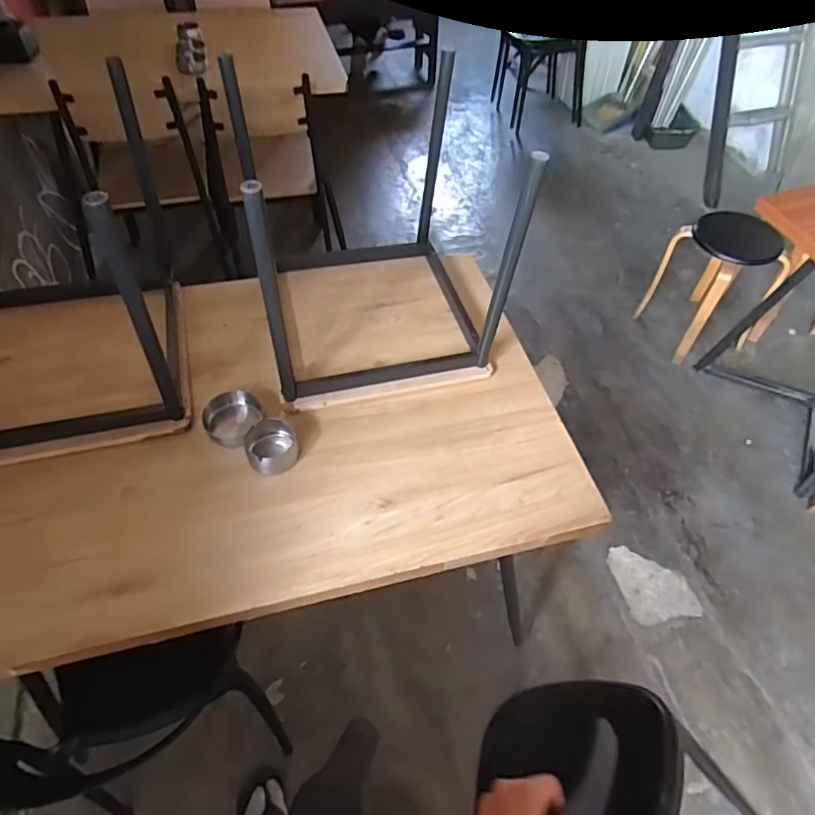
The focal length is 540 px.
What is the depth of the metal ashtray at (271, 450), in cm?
87.4
